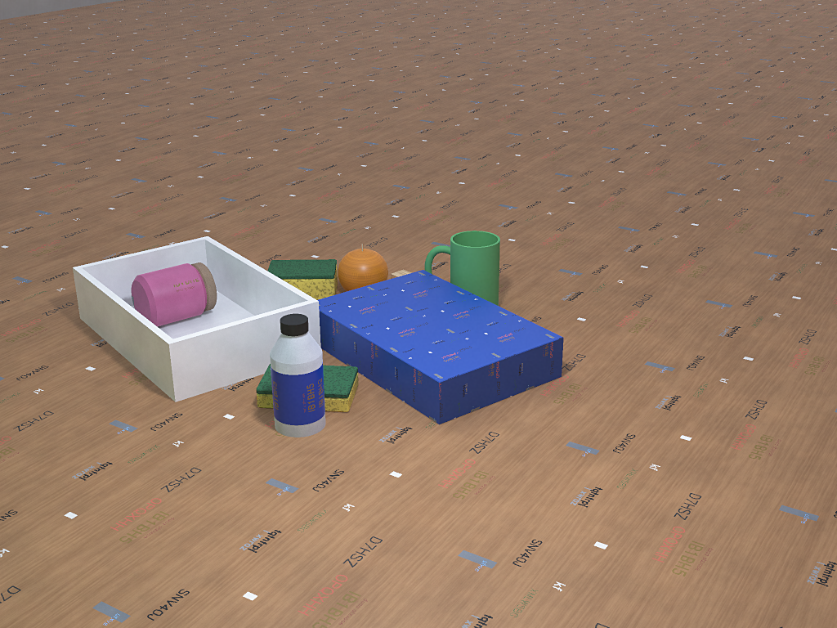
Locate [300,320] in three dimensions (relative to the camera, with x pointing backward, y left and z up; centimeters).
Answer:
(-113.5, 12.6, -0.7)

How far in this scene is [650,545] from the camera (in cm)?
98.4

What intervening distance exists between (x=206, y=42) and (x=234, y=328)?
7.922 feet

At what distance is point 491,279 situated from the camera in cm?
143.4

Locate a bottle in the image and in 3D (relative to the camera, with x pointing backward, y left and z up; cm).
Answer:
(297, 379), at (-113.7, 12.9, -7.0)

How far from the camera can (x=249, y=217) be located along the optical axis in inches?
72.71

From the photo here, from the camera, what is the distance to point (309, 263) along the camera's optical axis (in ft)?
5.033

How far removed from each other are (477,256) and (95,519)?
613mm

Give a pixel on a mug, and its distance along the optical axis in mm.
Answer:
(472, 262), 1416 mm

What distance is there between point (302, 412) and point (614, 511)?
13.69 inches

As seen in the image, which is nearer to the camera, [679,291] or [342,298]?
[342,298]

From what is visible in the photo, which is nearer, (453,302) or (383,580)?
(383,580)

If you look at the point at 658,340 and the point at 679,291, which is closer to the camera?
the point at 658,340

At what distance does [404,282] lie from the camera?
1.428 m

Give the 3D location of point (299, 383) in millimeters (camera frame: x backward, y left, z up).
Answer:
(-1139, 127, -75)

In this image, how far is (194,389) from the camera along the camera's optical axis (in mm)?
1251

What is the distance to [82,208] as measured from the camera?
6.228 feet

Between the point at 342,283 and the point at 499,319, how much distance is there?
0.282 meters

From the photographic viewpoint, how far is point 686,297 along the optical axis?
1513 mm
